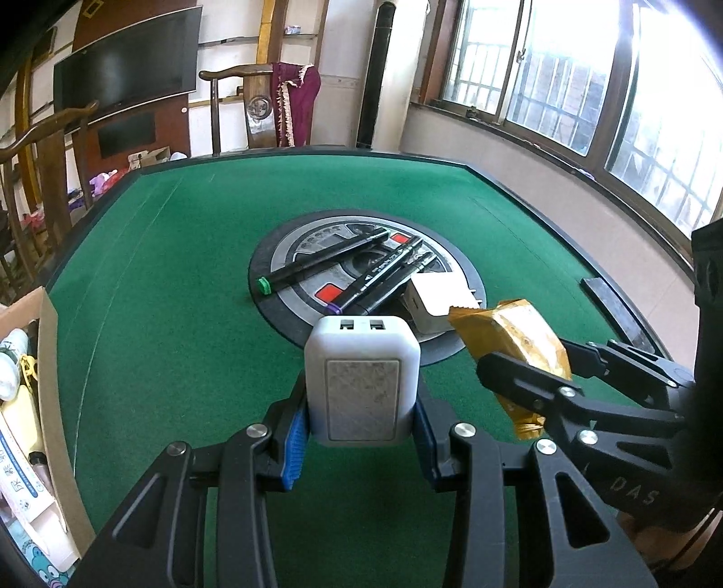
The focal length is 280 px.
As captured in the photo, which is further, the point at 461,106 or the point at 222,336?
the point at 461,106

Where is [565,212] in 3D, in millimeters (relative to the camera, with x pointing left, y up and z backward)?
(-938, 420, -960)

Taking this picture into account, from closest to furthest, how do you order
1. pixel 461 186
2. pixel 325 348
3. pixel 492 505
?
pixel 492 505
pixel 325 348
pixel 461 186

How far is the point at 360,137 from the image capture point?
66.69 inches

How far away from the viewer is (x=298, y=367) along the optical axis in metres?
0.177

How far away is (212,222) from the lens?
29.2 centimetres

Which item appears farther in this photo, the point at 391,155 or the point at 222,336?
the point at 391,155

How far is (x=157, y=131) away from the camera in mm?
1323

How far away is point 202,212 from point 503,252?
40.5 cm

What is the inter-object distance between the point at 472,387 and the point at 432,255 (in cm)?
14.9

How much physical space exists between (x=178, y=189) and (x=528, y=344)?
1.632 ft

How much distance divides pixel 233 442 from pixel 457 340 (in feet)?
0.606

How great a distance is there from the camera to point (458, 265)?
0.290 m

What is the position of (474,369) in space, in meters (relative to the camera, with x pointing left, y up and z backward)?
(-0.087, -0.049, -0.195)

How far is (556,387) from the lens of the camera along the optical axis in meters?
0.089

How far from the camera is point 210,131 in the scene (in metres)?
1.548

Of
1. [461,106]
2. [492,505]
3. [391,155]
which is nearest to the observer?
[492,505]

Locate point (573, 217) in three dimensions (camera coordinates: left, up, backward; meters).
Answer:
(-0.955, 0.390, -0.927)

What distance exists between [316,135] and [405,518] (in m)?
2.318

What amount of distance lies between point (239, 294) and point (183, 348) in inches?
2.66

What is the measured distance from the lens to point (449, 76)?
145.0 centimetres

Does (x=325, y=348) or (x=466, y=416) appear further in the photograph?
(x=466, y=416)

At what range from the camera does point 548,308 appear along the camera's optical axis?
0.266 metres
